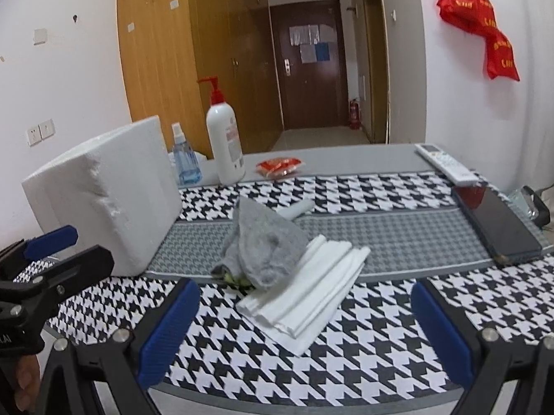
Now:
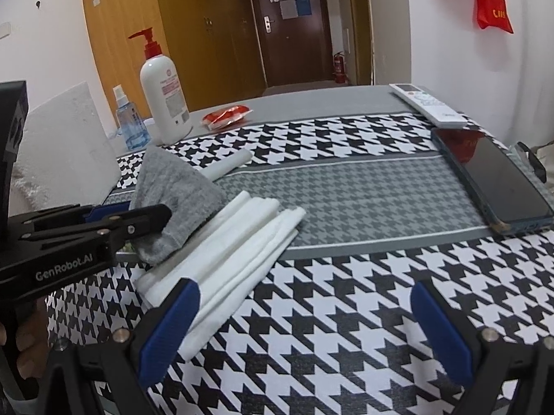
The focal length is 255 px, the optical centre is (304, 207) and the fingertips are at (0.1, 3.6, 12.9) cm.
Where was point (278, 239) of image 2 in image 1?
[354, 269]
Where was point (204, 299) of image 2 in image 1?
[308, 309]
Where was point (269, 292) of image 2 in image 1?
[352, 304]
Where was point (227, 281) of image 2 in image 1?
[323, 297]
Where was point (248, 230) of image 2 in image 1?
[333, 262]
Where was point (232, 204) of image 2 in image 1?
[315, 243]
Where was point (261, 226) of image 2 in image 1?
[340, 259]
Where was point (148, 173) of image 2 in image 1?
[246, 220]
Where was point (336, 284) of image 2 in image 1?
[397, 297]
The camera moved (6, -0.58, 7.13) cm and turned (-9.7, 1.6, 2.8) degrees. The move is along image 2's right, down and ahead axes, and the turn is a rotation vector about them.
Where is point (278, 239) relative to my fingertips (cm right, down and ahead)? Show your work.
Same point in image 1: (354, 269)
Lens distortion: small
With the camera's turn undone = (354, 269) rotated by (9.7, -1.6, -2.8) degrees = (347, 222)
Disparity in x = 347 - 278 = 69 px
Pixels from centre = 347 - 304 = 43 px
Depth = (focal length · move right - pixels from centre · move ahead) / disparity = (255 · 6 - 43 · 7.13) / 69 = (1530 - 306.59) / 69 = 1223.41 / 69 = 17.7 cm
Right of the camera = (x - centre x) · depth / focal length = (278 - 304) · 17.7 / 255 = -1.8 cm
Down from the camera = (y - centre y) · depth / focal length = (239 - 207) · 17.7 / 255 = 2.2 cm
From the fingertips = (right, down, depth) - fingertips = (-1.8, 2.2, 17.7) - (0.1, 3.6, 12.9) = (-1.9, -1.4, 4.8) cm
Between the fingers? no
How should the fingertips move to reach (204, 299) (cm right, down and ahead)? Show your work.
Same point in image 1: (308, 309)
Lens distortion: too large to triangulate
Depth ≈ 13.5 cm
Right of the camera ≈ -5.9 cm
Down from the camera ≈ 5.4 cm
From the fingertips = (right, down, depth) - fingertips = (-5.9, 5.4, 13.5) - (0.1, 3.6, 12.9) = (-6.0, 1.8, 0.6) cm
Between the fingers? no
